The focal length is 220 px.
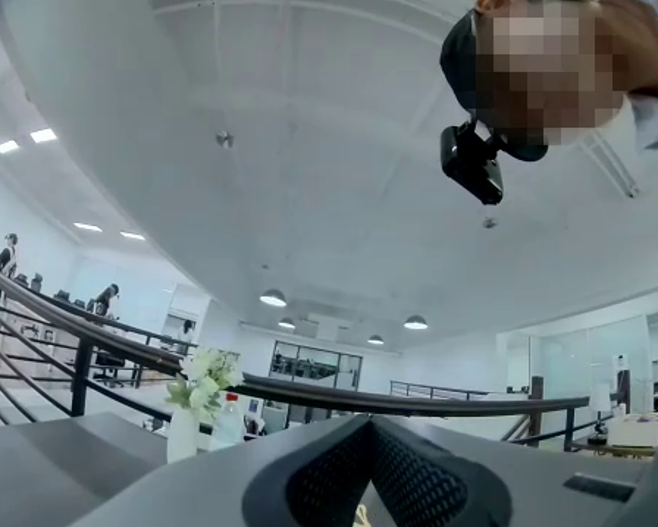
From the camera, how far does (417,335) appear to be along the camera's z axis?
601.1 cm

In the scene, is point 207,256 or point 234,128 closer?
point 234,128

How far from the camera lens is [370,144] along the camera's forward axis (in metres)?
2.55

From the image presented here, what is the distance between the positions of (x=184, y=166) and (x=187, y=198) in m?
0.51

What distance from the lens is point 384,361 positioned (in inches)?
264.34

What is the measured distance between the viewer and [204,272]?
4.34 meters

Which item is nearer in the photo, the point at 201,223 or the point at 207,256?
the point at 201,223

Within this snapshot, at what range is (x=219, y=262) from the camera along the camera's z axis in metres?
4.55

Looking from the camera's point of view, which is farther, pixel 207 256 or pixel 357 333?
pixel 357 333

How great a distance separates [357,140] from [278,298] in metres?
2.97

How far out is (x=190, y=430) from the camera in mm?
408

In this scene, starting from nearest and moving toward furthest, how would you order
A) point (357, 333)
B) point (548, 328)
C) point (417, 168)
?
point (417, 168) → point (548, 328) → point (357, 333)

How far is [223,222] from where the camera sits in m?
4.05

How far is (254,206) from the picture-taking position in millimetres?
3990

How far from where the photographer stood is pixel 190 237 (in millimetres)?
3588

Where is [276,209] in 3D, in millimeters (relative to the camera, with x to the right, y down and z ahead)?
(-916, -955, 3955)

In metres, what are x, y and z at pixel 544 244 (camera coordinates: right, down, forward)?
(3.390, -0.470, 2.584)

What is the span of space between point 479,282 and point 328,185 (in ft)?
11.48

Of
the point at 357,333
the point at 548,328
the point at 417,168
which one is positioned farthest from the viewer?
the point at 357,333

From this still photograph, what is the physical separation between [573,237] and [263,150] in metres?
4.57

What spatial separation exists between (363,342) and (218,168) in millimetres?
6179

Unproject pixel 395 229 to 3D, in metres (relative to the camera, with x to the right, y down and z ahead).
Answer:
(1.124, -0.603, 3.703)

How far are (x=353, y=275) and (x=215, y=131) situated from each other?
3.92m
